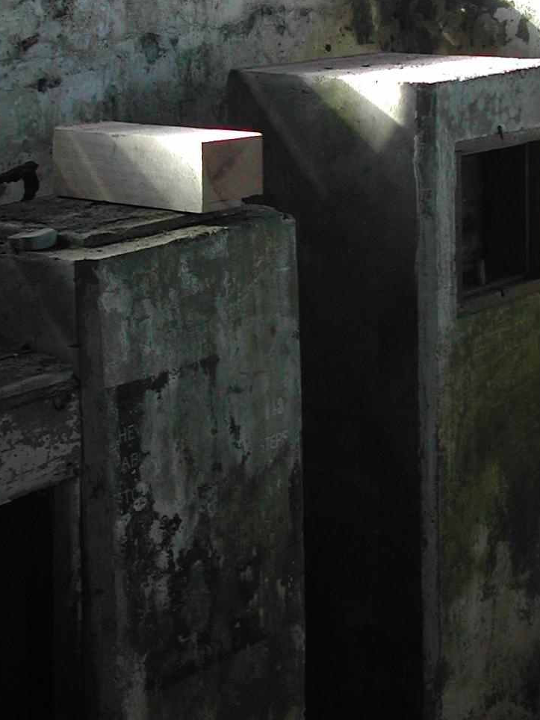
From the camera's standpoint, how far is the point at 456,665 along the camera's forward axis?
3.44 metres

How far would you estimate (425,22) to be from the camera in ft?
13.8

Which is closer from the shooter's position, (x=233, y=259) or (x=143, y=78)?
(x=233, y=259)

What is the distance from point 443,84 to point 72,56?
0.86 meters

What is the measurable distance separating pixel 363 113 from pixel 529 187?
0.56 m

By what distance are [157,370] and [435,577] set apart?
1.13 meters

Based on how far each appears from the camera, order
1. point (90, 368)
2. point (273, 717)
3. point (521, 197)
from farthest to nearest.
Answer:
point (521, 197)
point (273, 717)
point (90, 368)

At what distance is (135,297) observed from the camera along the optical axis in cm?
244

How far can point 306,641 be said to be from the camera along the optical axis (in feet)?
11.6

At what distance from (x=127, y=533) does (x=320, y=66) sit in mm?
1421

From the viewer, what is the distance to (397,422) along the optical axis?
329 centimetres

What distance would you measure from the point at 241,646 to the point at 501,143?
53.2 inches

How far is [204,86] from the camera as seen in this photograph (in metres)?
3.54

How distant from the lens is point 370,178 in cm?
318

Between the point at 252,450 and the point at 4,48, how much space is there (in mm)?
1065

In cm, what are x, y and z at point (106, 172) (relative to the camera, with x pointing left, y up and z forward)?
(34, 38, 282)

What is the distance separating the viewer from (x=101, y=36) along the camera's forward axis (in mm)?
3242

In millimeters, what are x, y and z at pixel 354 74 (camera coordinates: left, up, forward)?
(-199, 676, 3209)

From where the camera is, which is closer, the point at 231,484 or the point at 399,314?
the point at 231,484

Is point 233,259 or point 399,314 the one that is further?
point 399,314

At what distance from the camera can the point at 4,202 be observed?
303 centimetres

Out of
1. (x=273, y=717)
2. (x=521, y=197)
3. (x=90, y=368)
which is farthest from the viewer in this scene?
(x=521, y=197)

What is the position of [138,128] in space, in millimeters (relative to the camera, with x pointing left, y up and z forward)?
(275, 486, 2869)
